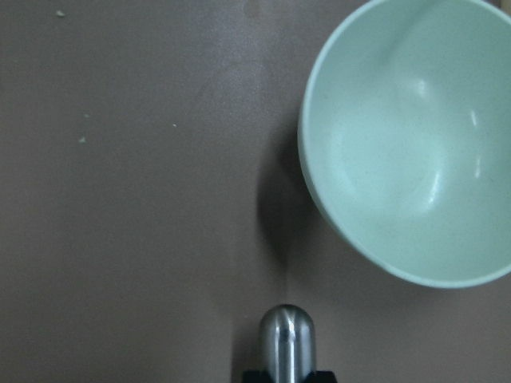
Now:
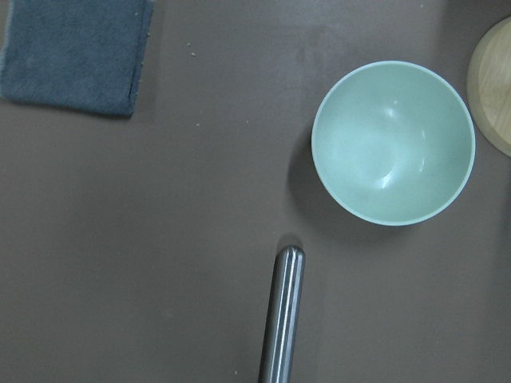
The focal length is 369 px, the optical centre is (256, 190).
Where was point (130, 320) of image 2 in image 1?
out of view
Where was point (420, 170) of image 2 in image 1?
[474, 175]
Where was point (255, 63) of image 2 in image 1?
[177, 24]
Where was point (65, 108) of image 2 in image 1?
out of view
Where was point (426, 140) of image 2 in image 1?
[477, 125]
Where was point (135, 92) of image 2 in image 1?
out of view
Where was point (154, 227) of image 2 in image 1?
[16, 344]
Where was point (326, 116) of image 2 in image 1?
[316, 99]
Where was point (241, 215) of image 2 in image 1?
[183, 294]
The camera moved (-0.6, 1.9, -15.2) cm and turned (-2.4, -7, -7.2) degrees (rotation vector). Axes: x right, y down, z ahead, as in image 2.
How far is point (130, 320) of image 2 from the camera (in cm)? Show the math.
Match in image 1: out of view, so can't triangulate
Depth by eye ≈ 34.0 cm
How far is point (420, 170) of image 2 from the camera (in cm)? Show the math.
Match in image 1: (474, 175)
Lens distortion: small
Without the rotation = (474, 175) rotated by (2.4, 7, 7.2) degrees = (541, 190)
Parallax in x = 541 − 420 = 121 px
Pixels from centre = 541 − 256 = 285 px
Depth = (focal length × move right − pixels from centre × move ahead) / parallax = (369 × (-0.6) − 285 × (-15.2)) / 121 = (-221.4 − (-4332)) / 121 = 4110.6 / 121 = 34.0 cm
